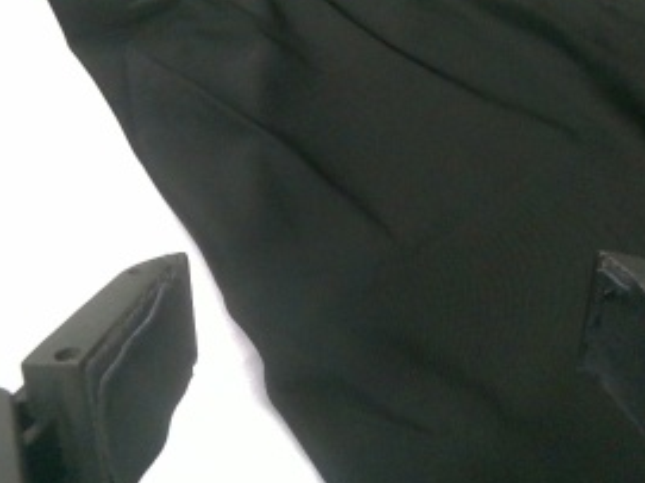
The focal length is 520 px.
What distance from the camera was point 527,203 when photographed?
174mm

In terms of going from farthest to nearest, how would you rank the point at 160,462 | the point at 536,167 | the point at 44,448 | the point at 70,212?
the point at 536,167
the point at 70,212
the point at 160,462
the point at 44,448

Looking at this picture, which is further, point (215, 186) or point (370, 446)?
point (215, 186)

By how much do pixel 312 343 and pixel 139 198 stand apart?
0.070m

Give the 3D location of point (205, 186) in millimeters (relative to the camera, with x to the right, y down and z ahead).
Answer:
(-37, -17, 164)

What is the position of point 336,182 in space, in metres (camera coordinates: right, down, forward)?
(0.005, -0.019, 0.170)

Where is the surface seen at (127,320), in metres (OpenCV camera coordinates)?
(-0.028, 0.011, 0.075)

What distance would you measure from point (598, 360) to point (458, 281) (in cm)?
6.7

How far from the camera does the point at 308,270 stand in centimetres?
15.4

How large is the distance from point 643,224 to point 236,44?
160 millimetres

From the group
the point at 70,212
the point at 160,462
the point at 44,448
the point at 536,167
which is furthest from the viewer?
the point at 536,167

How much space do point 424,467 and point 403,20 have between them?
16.9 cm

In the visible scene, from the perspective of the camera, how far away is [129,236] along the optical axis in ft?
0.503

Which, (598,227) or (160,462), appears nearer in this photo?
(160,462)

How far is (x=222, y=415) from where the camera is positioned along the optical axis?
13.2cm

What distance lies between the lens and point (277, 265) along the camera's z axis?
15.4 centimetres

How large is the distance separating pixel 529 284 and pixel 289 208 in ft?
0.259

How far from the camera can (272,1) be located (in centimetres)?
20.8

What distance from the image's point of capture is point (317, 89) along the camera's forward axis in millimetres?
189

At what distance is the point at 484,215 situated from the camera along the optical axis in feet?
0.558

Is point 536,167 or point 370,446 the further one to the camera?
point 536,167

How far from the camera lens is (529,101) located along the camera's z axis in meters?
0.197

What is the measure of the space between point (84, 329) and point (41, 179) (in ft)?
0.350
